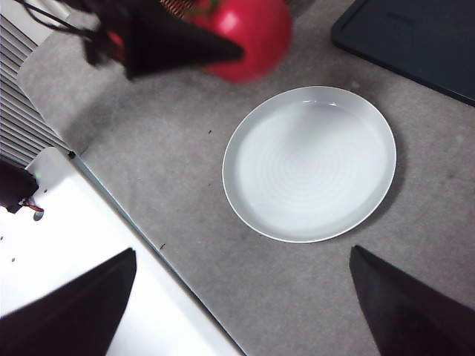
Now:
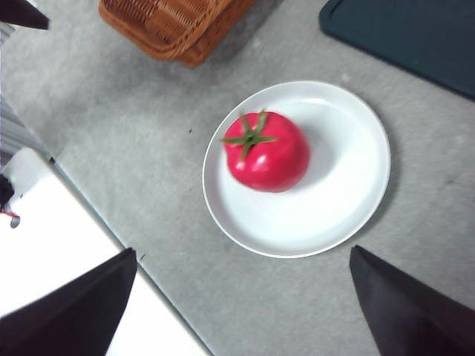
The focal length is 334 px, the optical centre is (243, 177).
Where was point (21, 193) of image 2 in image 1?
[46, 189]
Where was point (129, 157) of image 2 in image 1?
[151, 155]
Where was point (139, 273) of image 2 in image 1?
[157, 262]
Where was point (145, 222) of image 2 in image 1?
[166, 213]
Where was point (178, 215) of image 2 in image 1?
[197, 207]
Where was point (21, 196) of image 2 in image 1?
[45, 192]
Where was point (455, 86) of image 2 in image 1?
[455, 92]
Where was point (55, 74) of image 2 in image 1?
[81, 80]
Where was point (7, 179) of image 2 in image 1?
[32, 174]
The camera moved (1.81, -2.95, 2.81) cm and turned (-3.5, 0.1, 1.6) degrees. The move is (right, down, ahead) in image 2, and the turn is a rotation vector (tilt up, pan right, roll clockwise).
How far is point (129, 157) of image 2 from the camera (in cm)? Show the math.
In image 1: (151, 155)
Lens distortion: small
Without the rotation = (151, 155) rotated by (3.5, -0.1, -1.6) degrees = (149, 137)
Disparity in x = 149 - 129 = 20 px
Pixels from centre = 149 - 243 = -94 px
Depth = (focal length · move right - pixels from centre · move ahead) / disparity = (334 · 1.81 - (-94) · 2.81) / 20 = (604.54 - (-264.14)) / 20 = 868.68 / 20 = 43.4 cm
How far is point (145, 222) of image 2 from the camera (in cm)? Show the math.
In image 1: (166, 213)
Lens distortion: small
Without the rotation = (166, 213) rotated by (3.5, -0.1, -1.6) degrees = (167, 195)
Disparity in y = 195 - 222 = -27 px
Pixels from centre = 195 - 177 = 18 px
Depth = (focal length · move down - pixels from centre · move ahead) / disparity = (334 · (-2.95) - 18 · 2.81) / (-27) = (-985.3 - 50.58) / (-27) = -1035.88 / (-27) = 38.4 cm
